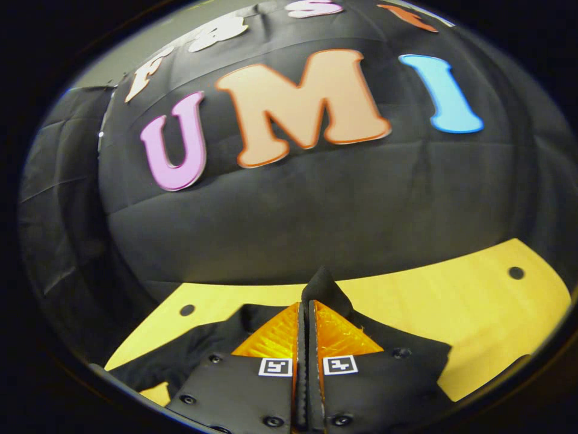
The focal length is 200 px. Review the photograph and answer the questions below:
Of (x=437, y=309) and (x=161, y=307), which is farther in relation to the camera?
(x=161, y=307)

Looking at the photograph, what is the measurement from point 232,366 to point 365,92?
583 mm

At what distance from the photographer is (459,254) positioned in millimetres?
435

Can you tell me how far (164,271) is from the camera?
24.58 inches

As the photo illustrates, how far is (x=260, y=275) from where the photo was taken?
58.6cm

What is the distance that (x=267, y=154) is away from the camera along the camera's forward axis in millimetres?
479

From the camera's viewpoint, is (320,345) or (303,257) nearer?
(320,345)

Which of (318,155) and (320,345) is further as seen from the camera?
(318,155)

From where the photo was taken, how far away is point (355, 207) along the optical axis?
487mm

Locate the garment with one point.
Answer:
(191, 349)

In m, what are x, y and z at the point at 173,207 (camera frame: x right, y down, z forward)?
(-0.347, -0.040, 0.523)

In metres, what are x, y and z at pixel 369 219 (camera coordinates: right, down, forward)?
(0.210, 0.002, 0.488)

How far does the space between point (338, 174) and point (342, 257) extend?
253mm

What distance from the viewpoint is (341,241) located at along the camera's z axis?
0.52 metres

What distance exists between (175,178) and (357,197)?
506 mm

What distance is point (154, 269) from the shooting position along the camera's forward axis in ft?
2.10

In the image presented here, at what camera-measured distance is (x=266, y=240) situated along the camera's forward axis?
1.807 ft

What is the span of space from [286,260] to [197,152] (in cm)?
43.1
